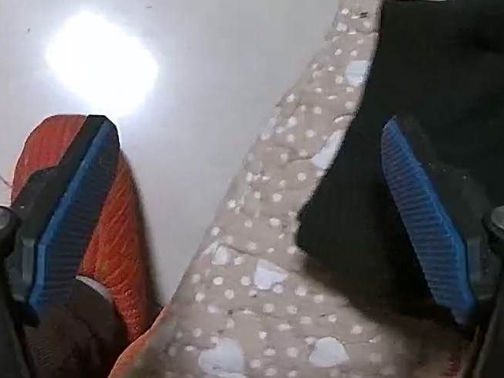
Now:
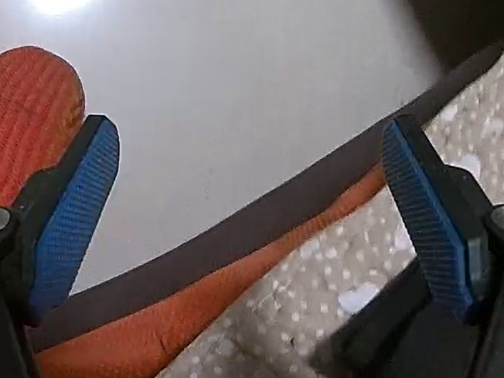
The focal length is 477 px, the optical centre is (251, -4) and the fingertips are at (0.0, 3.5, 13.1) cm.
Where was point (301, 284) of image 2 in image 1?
[271, 163]
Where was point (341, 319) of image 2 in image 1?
[321, 177]
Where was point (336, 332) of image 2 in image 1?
[322, 194]
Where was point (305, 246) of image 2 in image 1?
[265, 128]
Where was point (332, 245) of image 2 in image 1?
[289, 115]
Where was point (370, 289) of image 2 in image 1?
[340, 133]
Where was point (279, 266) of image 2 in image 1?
[248, 160]
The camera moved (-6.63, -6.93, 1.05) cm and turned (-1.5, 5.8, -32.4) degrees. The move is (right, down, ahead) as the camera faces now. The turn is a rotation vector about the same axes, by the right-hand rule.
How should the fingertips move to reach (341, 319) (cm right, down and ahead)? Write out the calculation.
Same point in image 1: (321, 177)
Lens distortion: too large to triangulate
Estimated depth ~ 16.1 cm
Right of the camera ~ 3.7 cm
Down from the camera ~ 13.3 cm
Offset = (right, down, depth) - fingertips = (3.7, 13.3, 16.1) - (0.0, 3.5, 13.1) = (3.7, 9.8, 3.0) cm
Between the fingers? no
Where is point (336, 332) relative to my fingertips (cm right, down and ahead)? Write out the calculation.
Same point in image 1: (322, 194)
Lens distortion: too large to triangulate
Estimated depth ~ 15.6 cm
Right of the camera ~ 3.5 cm
Down from the camera ~ 13.7 cm
Offset = (right, down, depth) - fingertips = (3.5, 13.7, 15.6) - (0.0, 3.5, 13.1) = (3.5, 10.2, 2.5) cm
Between the fingers? no
